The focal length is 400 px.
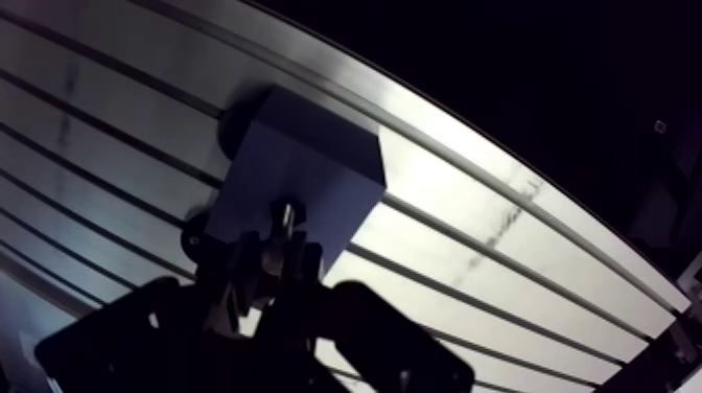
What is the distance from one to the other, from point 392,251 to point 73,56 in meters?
0.284

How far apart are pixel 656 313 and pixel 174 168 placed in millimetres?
522

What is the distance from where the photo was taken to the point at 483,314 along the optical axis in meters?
0.345

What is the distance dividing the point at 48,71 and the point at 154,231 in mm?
159

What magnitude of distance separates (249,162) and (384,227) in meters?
0.133

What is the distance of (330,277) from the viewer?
32.1 centimetres

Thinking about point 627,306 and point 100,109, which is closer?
point 100,109

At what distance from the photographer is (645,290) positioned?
344mm

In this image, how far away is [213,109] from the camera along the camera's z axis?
25.4cm

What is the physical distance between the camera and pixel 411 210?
0.964 feet

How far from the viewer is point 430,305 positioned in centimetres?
33.9

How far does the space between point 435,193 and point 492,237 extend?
6.4cm

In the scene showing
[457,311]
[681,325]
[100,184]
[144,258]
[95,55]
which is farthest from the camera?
[681,325]

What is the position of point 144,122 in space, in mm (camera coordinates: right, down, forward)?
(-143, -60, 253)

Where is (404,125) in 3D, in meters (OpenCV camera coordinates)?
(0.039, -0.054, 0.262)

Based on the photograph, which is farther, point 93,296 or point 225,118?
point 93,296

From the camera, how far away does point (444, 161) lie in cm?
26.6

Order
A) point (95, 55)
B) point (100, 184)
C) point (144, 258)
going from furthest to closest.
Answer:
1. point (144, 258)
2. point (100, 184)
3. point (95, 55)

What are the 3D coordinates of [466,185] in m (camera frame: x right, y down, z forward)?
(0.085, -0.015, 0.275)

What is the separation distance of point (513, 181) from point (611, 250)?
0.138 m

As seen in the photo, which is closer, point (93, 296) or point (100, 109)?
point (100, 109)

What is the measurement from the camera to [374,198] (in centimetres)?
20.2

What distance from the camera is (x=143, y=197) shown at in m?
0.285
